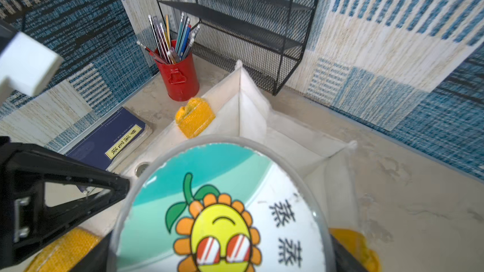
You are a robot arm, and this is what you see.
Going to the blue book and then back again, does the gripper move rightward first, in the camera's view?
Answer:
no
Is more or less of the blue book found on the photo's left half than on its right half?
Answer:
more
